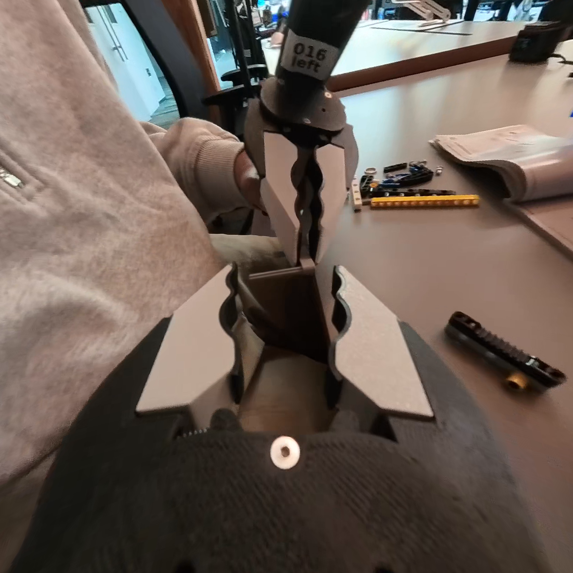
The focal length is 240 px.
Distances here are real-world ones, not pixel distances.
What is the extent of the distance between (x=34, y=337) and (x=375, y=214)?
28.1cm

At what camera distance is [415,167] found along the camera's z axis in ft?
0.99

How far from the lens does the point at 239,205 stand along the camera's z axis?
31.0cm

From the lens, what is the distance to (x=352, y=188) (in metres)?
0.29

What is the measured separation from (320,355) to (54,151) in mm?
215

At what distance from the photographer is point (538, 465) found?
113 mm

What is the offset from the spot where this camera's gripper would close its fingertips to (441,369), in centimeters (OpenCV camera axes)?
(4.6, 3.9, -8.1)

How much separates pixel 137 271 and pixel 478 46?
0.93 meters

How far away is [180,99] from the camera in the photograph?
0.87 m

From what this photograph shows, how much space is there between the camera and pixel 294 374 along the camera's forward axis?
0.585 ft

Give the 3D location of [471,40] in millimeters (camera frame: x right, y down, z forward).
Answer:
(493, -656, 641)

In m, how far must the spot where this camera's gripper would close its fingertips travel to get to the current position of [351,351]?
0.09

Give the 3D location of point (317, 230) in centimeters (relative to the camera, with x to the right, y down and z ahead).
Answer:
(2.1, -3.7, 16.1)

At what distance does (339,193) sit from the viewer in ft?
0.58

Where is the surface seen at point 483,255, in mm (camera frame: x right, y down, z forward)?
(164, -26, 201)

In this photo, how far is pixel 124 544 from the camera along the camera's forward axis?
0.04m

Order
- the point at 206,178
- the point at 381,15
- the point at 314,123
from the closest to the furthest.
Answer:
the point at 314,123, the point at 206,178, the point at 381,15

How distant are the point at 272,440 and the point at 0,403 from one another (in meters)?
0.13

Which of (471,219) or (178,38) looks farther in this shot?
(178,38)

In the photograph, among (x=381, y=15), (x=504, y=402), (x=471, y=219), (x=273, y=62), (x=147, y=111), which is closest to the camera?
(x=504, y=402)

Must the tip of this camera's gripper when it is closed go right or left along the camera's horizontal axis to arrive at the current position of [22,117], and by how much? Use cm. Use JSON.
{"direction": "left", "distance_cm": 14.2}

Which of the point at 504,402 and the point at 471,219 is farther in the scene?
the point at 471,219

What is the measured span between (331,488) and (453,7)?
16.613 feet

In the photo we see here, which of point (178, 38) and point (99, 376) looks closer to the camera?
point (99, 376)

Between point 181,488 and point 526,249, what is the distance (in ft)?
0.90

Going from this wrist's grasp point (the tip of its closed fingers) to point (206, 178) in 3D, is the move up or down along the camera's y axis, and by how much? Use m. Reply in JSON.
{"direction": "up", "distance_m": 0.119}

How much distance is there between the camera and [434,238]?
0.730 feet
